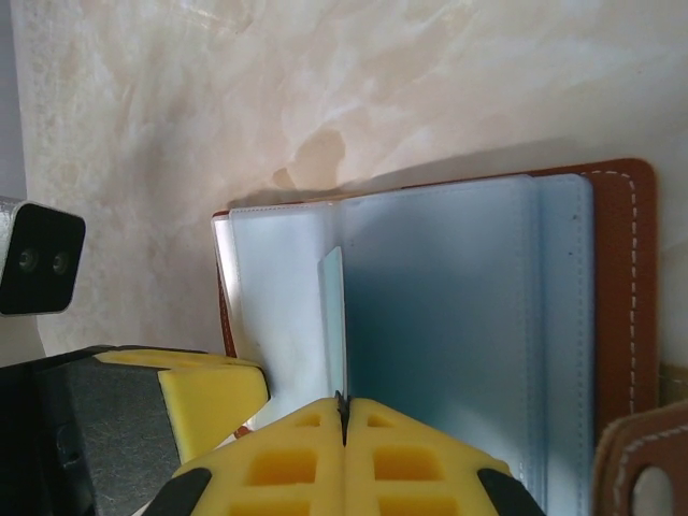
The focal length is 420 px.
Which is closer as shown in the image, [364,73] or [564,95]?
[564,95]

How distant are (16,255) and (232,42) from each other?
0.398ft

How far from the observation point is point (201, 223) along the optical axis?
0.694ft

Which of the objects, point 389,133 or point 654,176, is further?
point 389,133

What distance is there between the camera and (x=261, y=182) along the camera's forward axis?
6.85 inches

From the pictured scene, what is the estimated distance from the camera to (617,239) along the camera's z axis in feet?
0.280

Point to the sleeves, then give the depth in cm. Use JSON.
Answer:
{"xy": [462, 323], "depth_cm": 10.6}

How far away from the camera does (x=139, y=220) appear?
0.876ft

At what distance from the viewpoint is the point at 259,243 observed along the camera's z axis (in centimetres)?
16.2

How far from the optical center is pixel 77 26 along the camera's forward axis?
33.3 centimetres

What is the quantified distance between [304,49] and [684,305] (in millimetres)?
136

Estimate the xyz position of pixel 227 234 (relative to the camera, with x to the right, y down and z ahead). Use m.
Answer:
(-0.048, -0.011, 0.174)

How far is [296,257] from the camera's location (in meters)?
0.149

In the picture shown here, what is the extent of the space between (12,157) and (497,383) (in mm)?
685

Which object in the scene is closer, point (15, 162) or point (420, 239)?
point (420, 239)

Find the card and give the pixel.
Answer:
(334, 323)

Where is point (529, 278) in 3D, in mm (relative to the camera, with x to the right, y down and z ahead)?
(42, 4, 95)

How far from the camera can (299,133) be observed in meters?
0.156

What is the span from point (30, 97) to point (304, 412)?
559 mm
